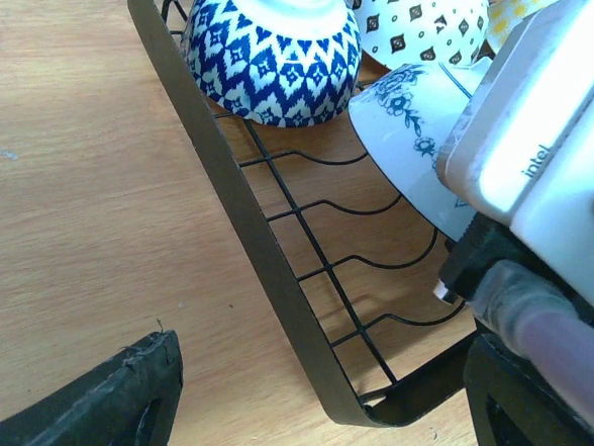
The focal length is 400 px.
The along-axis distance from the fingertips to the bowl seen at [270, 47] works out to 15.2 centimeters.
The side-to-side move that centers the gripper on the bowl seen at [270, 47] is 2.9 centimeters left.
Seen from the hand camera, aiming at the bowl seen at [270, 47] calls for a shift up.
